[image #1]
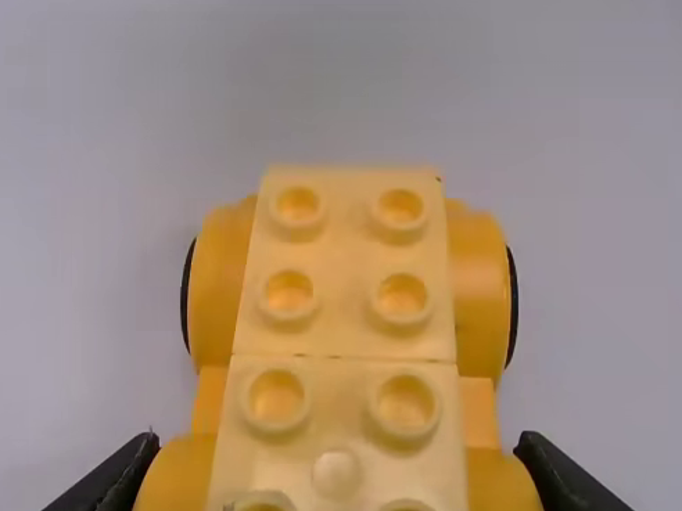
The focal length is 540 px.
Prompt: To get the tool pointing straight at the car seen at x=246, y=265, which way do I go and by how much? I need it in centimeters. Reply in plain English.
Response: Needs 1.4 cm left and 3.4 cm up to point at the car seen at x=246, y=265.

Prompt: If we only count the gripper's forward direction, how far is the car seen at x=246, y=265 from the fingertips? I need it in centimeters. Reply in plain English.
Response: Roughly 1.1 cm ahead of the tips.

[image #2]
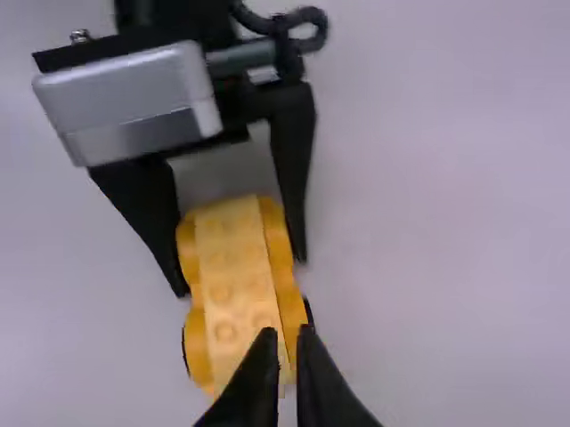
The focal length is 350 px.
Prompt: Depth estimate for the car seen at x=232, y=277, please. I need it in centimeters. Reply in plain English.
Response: The camera is 15.6 cm from the car seen at x=232, y=277.

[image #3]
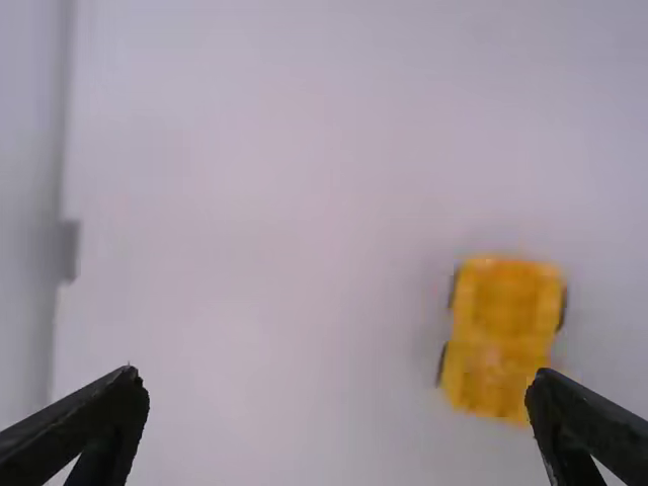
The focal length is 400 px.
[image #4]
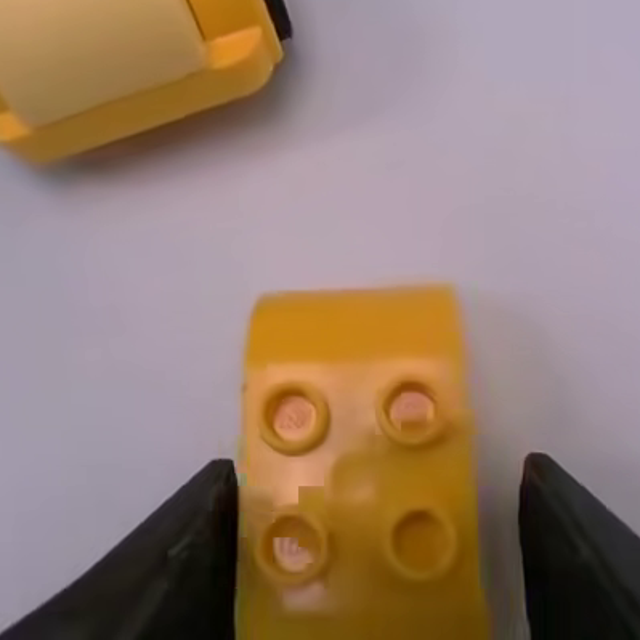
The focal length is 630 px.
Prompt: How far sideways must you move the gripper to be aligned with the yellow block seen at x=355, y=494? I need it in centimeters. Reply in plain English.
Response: Something like 0.3 cm left.

